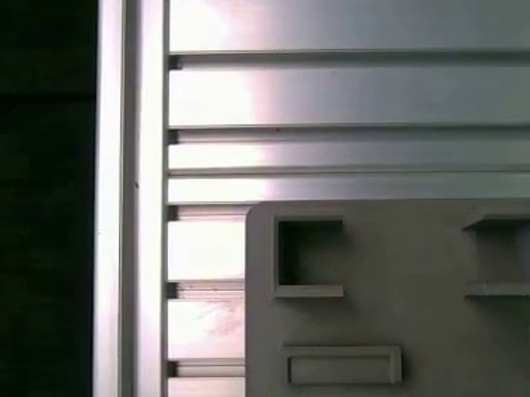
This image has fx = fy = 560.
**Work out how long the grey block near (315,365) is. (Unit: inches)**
~2.1 inches

